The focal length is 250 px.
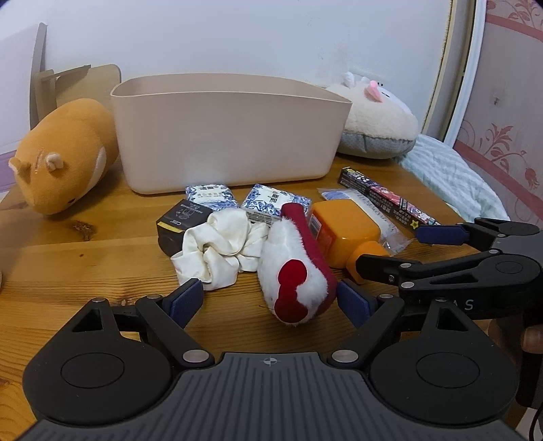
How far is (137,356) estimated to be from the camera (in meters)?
0.056

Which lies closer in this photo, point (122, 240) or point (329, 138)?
point (122, 240)

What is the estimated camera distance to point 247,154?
0.269 meters

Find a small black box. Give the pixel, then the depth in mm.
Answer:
[180, 221], 193 mm

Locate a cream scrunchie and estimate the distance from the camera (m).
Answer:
(220, 248), 0.178 m

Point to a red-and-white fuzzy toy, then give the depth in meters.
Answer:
(295, 271), 0.139 meters

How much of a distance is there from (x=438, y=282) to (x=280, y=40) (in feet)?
1.977

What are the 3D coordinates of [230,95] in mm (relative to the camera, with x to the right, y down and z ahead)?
(-38, -118, 213)

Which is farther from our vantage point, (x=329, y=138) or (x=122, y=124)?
(x=329, y=138)

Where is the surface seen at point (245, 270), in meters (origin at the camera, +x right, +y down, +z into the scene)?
(-0.020, 0.037, 0.196)

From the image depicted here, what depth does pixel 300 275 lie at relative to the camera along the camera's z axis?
0.137 metres

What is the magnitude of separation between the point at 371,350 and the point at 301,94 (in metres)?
0.427

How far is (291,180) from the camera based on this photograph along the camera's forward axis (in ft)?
1.066

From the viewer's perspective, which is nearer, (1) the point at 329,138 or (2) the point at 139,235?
(2) the point at 139,235

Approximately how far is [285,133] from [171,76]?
0.233 metres

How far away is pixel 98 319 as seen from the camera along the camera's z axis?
7.9cm

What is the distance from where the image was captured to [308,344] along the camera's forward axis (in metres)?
0.158

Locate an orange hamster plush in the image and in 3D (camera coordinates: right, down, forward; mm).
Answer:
[64,152], at (-198, -68, 175)

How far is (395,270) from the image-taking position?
0.494ft

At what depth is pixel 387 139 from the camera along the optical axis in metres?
0.379

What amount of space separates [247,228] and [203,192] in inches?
3.60
